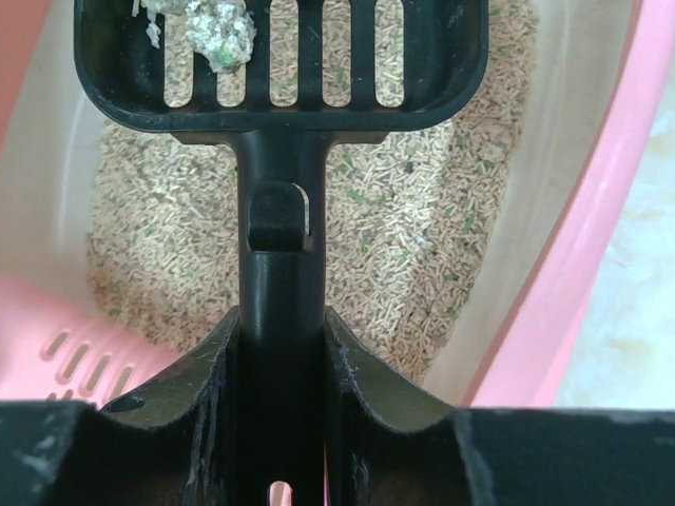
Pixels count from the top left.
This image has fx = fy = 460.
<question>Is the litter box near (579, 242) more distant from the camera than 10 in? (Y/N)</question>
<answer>N.</answer>
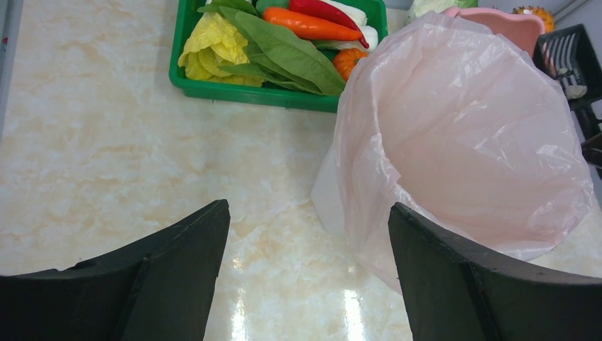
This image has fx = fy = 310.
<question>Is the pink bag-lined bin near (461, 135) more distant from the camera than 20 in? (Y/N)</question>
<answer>N.</answer>
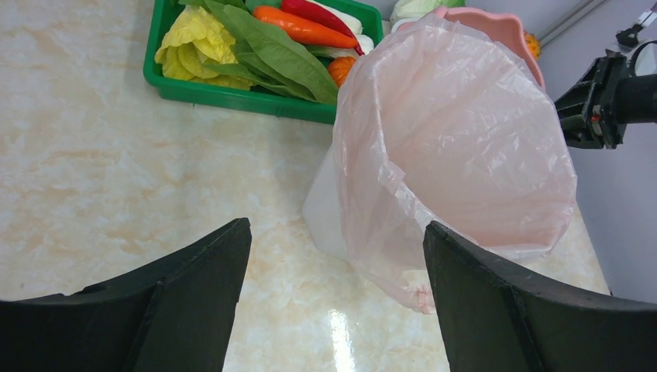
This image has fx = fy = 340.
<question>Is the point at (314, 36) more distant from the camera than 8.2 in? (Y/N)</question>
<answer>Y.</answer>
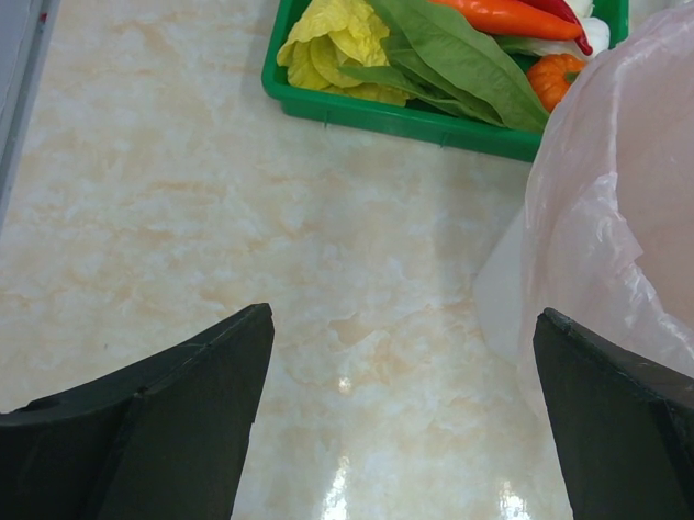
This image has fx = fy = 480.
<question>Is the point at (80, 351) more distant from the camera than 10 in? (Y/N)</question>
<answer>Y.</answer>
